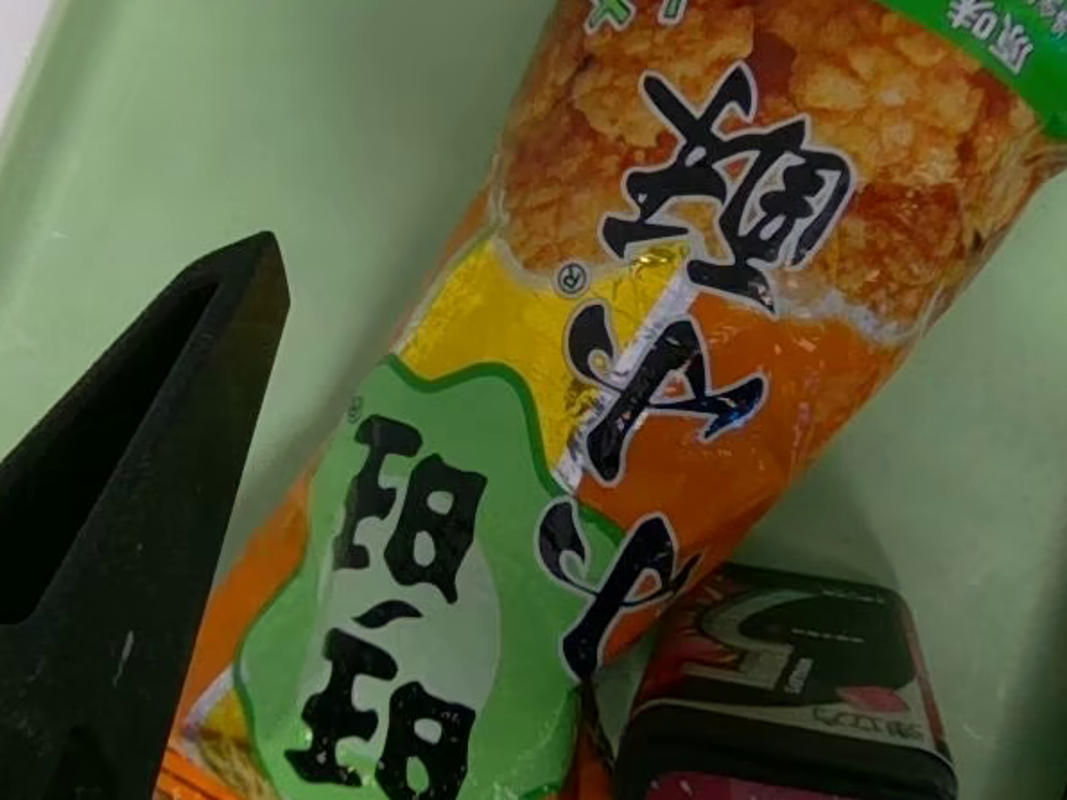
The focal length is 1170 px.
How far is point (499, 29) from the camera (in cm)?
21.5
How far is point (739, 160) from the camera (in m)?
0.154
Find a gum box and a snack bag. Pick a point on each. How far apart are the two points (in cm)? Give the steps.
Gum box: pixel (786, 761), depth: about 13.6 cm
Snack bag: pixel (730, 207), depth: about 15.3 cm
Offset across the image: about 6.7 cm
Depth offset = 15.3 - 13.6 = 1.7 cm
Distance = sqrt(offset across the image^2 + depth offset^2) = sqrt(6.7^2 + 1.7^2) = 6.9 cm
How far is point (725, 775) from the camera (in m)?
0.137
